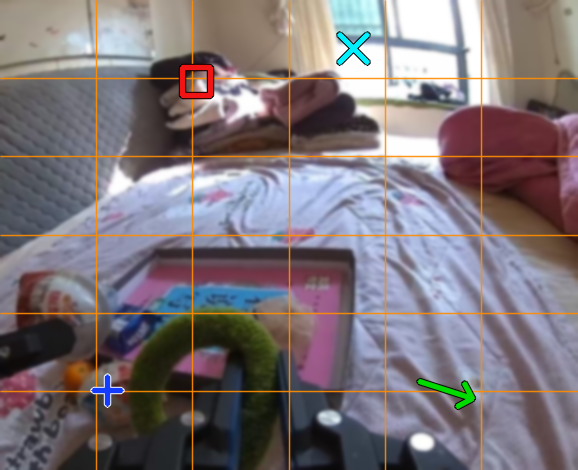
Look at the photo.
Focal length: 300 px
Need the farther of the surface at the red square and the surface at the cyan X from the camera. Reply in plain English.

The surface at the cyan X, it's more distant.

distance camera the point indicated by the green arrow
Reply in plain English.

It's 7.3 in away.

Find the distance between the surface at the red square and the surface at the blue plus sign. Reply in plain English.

Around 55.4 in, point to point.

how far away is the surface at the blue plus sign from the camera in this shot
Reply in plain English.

Looks like 6.7 in.

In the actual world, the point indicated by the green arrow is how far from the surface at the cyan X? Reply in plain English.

The distance is about 142.5 in.

